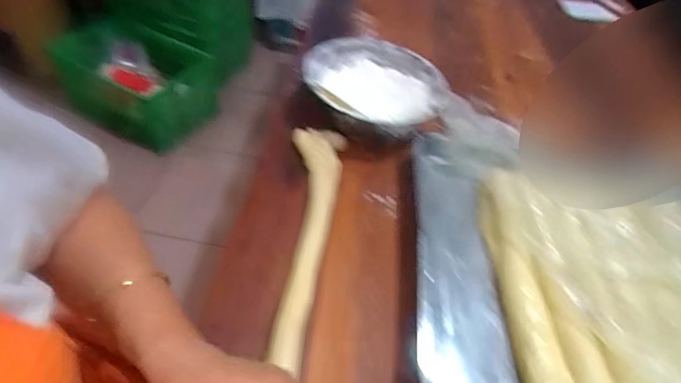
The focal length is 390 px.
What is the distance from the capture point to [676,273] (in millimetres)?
451

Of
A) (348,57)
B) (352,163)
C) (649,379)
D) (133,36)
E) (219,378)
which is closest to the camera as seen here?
(219,378)

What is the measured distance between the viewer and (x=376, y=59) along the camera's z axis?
717 mm

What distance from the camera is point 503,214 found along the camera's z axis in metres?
0.531

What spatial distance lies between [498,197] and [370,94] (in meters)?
0.326

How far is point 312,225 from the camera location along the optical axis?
518mm

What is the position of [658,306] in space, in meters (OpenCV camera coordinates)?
(0.362, 0.130, 0.440)

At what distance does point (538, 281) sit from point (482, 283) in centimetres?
6.6

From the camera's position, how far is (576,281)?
47.0 cm

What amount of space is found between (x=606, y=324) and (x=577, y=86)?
2.454ft

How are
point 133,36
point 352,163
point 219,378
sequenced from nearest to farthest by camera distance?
point 219,378 < point 352,163 < point 133,36

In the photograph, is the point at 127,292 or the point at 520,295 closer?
the point at 127,292

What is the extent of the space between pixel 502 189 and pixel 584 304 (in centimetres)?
17.6

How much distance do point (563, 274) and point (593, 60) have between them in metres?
0.675

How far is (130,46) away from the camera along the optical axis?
5.018 ft

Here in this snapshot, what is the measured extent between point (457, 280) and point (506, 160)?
211 millimetres

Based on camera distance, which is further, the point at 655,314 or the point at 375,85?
the point at 375,85

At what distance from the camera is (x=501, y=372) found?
422 mm

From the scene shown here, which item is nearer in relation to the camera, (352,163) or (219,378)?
(219,378)

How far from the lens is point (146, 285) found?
1.045ft

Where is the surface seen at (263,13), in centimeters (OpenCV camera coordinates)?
(-44.1, -101.5, 220.1)

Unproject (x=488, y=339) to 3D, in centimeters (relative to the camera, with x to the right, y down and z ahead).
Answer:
(16.9, 16.9, 44.3)

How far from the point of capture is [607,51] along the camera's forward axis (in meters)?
0.878
